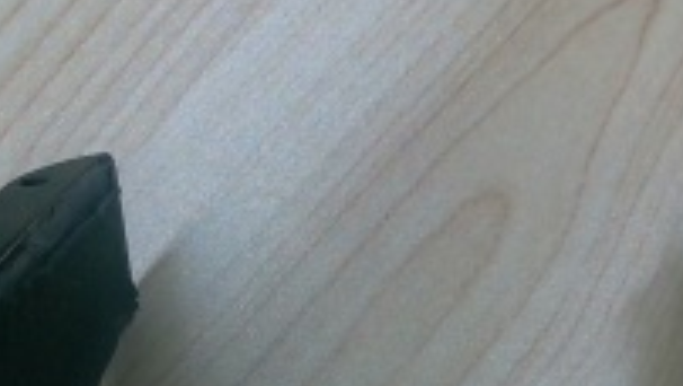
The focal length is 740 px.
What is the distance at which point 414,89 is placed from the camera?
0.11 meters

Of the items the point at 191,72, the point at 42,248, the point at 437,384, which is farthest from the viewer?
the point at 191,72

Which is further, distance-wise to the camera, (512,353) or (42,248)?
(512,353)

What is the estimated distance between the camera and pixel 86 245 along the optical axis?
0.08 metres

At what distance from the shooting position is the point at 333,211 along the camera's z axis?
105 mm

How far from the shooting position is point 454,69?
115 millimetres

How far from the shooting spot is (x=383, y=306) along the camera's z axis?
0.324 ft

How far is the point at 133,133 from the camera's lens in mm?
112

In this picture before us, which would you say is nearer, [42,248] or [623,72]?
[42,248]

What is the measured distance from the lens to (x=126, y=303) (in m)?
0.10

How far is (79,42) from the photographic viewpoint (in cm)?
12.0

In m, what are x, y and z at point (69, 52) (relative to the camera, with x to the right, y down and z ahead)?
(-0.043, -0.022, 0.119)

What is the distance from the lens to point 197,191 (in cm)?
10.8

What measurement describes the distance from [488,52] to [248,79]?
0.04m

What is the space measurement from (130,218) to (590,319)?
2.59 inches

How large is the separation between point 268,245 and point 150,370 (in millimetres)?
23

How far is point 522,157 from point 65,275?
2.55 inches

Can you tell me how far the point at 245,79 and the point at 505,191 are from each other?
0.143 ft

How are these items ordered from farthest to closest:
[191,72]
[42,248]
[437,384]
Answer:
[191,72] → [437,384] → [42,248]

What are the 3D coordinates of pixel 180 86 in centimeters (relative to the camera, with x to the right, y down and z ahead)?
(-2.5, -1.6, 11.6)

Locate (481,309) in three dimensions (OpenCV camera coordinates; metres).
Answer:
(0.019, 0.016, 0.098)

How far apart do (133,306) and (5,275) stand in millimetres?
34
